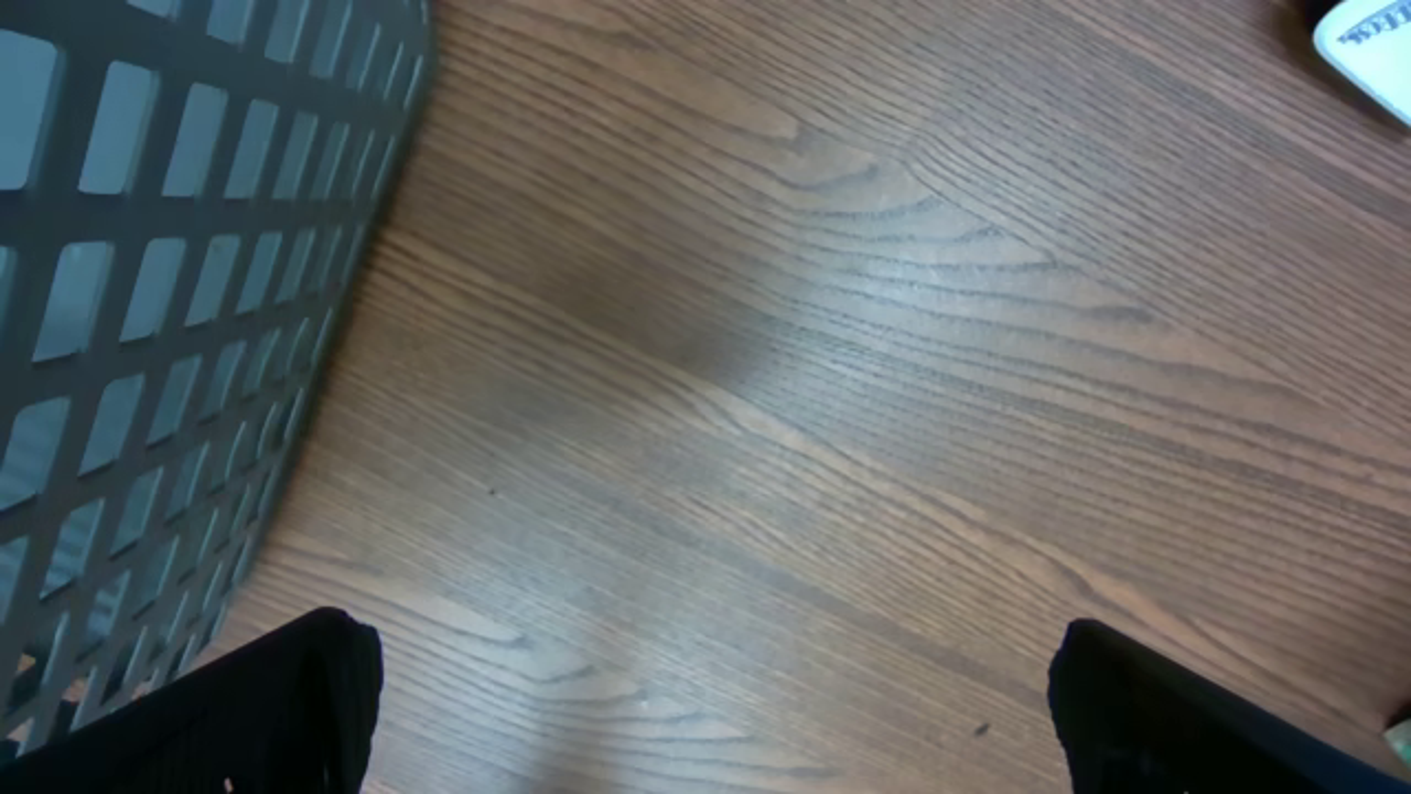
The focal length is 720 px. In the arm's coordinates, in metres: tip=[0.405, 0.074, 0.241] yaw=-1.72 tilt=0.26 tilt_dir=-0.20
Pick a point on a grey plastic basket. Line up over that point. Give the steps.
Grey plastic basket: pixel (208, 117)
Where the gripper would land: (702, 366)
Offset right in the picture ≈ -0.112 m
Offset up in the picture ≈ 0.081 m
Picture right, in the arm's axes = (cos(yaw), sin(yaw)) = (cos(-1.72), sin(-1.72)) = (-0.149, -0.989)
Picture up, in the arm's axes = (-sin(yaw), cos(yaw)) = (0.989, -0.149)
Move = offset right × picture right + offset up × picture up = -0.112 × (-0.149, -0.989) + 0.081 × (0.989, -0.149) = (0.097, 0.099) m
Goal = tip + move = (0.405, 0.074) + (0.097, 0.099) = (0.502, 0.173) m
Length of the move = √(0.097² + 0.099²) = 0.139 m
Lined up before moving (within 0.02 m)? 0.139 ≥ 0.02, so no
